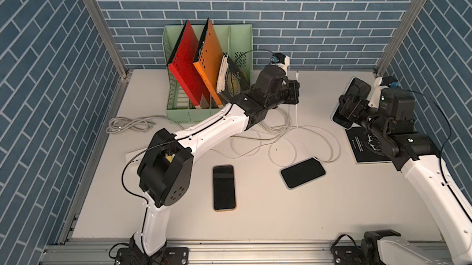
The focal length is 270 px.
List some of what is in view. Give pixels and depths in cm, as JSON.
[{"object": "phone with orange case", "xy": [223, 175], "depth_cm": 90.3}]
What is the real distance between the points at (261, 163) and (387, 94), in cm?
50.3
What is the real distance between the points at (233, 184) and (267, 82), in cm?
41.4
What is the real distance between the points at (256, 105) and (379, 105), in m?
0.281
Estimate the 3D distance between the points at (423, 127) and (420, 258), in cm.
59.4
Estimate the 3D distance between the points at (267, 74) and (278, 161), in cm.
42.7
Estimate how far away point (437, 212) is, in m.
0.436
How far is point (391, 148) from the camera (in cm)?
54.6
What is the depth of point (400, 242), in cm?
61.6
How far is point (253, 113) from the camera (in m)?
0.633
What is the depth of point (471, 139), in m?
0.780
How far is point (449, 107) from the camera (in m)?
0.863
